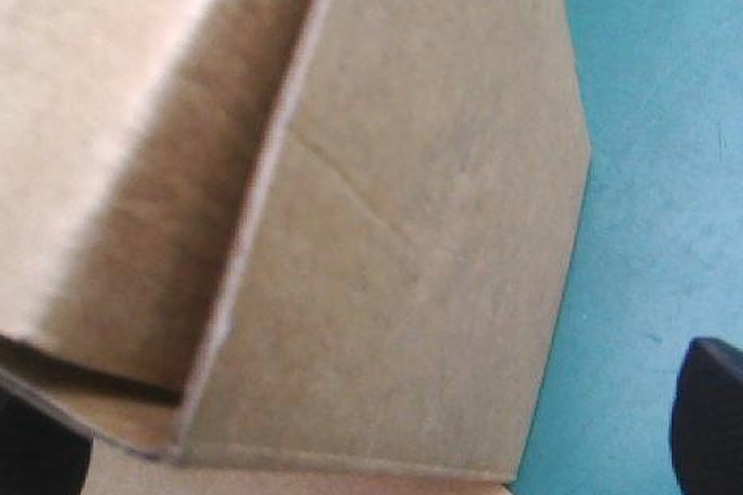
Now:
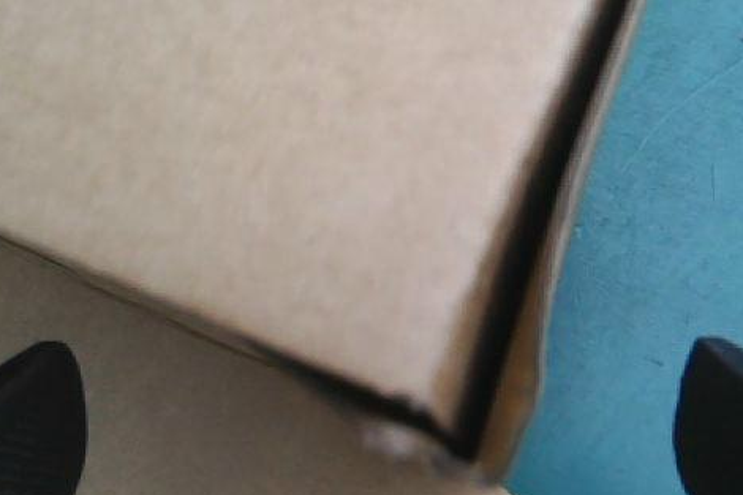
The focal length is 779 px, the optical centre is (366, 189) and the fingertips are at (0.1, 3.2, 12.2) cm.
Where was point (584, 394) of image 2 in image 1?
[575, 373]
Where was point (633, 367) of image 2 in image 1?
[629, 345]
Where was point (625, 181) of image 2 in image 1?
[623, 142]
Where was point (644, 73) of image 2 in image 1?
[646, 25]
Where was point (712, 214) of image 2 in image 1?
[718, 174]
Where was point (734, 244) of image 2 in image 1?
[742, 206]
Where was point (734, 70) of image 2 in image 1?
out of view
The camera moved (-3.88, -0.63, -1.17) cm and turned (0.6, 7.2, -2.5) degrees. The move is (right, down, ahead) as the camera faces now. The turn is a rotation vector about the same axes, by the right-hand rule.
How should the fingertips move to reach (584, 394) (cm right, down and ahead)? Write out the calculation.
In image 1: (575, 373)
Lens distortion: small
Without the rotation = (575, 373) rotated by (-0.6, -7.2, 2.5) degrees = (465, 384)
Parallax in x = 465 - 584 = -119 px
Pixels from centre = 465 - 366 = 99 px
Depth = (focal length * move right - pixels from centre * move ahead) / parallax = (779 * (-3.88) - 99 * (-1.17)) / (-119) = (-3022.52 - (-115.83)) / (-119) = -2906.69 / (-119) = 24.4 cm
Right of the camera = (x - centre x) * depth / focal length = (584 - 366) * 24.4 / 779 = 6.8 cm
Down from the camera = (y - centre y) * depth / focal length = (394 - 189) * 24.4 / 779 = 6.4 cm
Offset = (right, down, depth) - fingertips = (6.8, 6.4, 24.4) - (0.1, 3.2, 12.2) = (6.7, 3.2, 12.2) cm
If I closed now, would that point be between the fingertips? no
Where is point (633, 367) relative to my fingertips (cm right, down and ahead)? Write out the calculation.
In image 1: (629, 345)
Lens distortion: small
Without the rotation = (629, 345) rotated by (-0.6, -7.2, 2.5) degrees = (517, 357)
Parallax in x = 517 - 633 = -116 px
Pixels from centre = 517 - 366 = 151 px
Depth = (focal length * move right - pixels from centre * move ahead) / parallax = (779 * (-3.88) - 151 * (-1.17)) / (-116) = (-3022.52 - (-176.67)) / (-116) = -2845.85 / (-116) = 24.5 cm
Right of the camera = (x - centre x) * depth / focal length = (633 - 366) * 24.5 / 779 = 8.4 cm
Down from the camera = (y - centre y) * depth / focal length = (367 - 189) * 24.5 / 779 = 5.6 cm
Offset = (right, down, depth) - fingertips = (8.4, 5.6, 24.5) - (0.1, 3.2, 12.2) = (8.3, 2.4, 12.3) cm
If I closed now, would that point be between the fingertips? no
